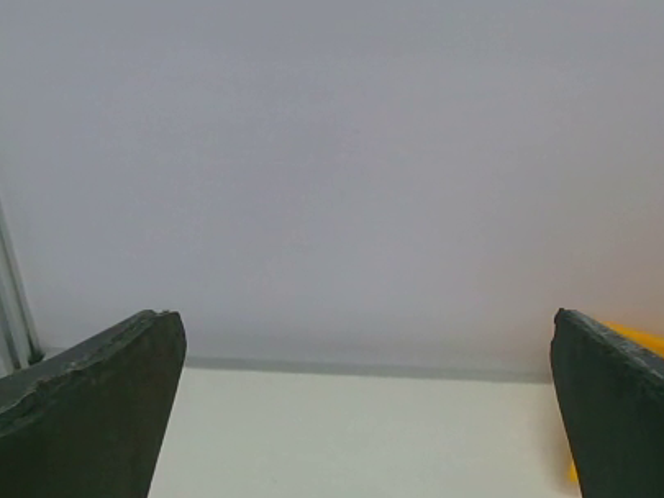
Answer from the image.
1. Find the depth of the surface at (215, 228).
About 65.9 centimeters
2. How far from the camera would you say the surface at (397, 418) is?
About 66.1 centimeters
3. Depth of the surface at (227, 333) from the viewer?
About 72.8 centimeters
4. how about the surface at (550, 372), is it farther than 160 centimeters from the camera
Nope
